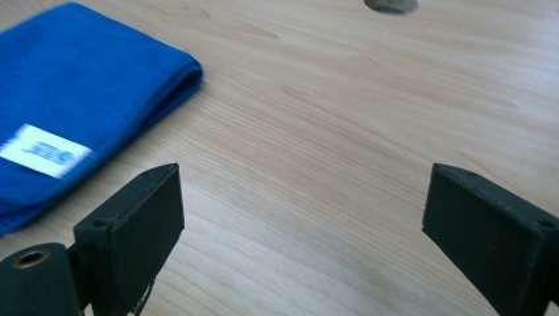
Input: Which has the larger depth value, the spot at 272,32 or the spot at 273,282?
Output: The spot at 272,32.
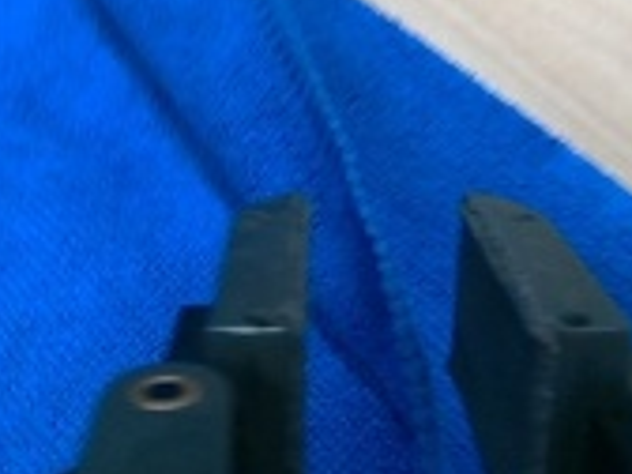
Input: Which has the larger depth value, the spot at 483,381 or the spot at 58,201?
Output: The spot at 58,201.
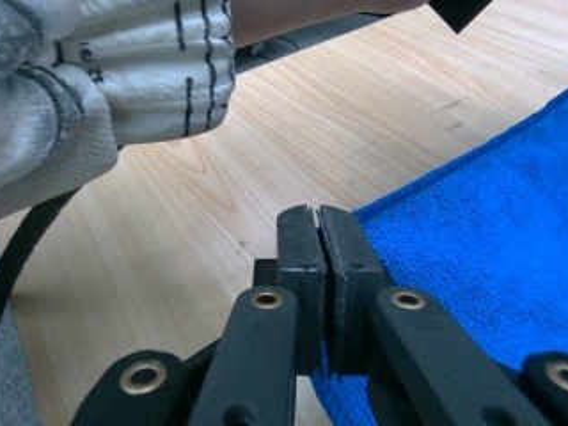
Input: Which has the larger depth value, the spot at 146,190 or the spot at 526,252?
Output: The spot at 146,190.
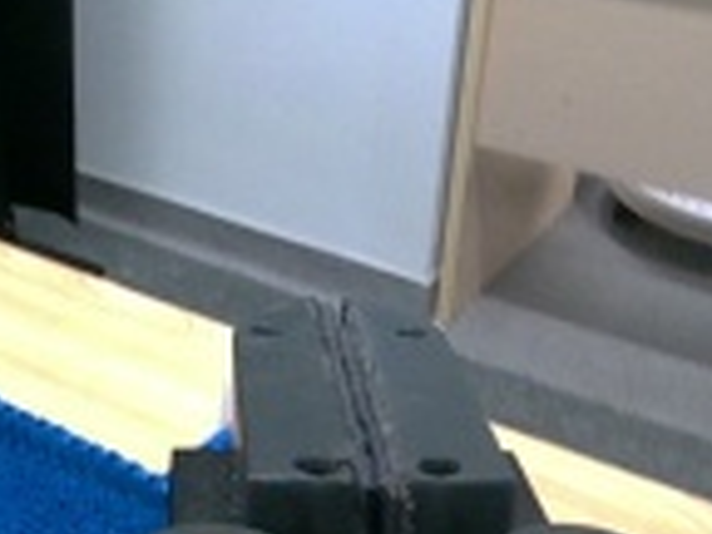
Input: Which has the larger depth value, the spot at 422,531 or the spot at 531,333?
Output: The spot at 531,333.
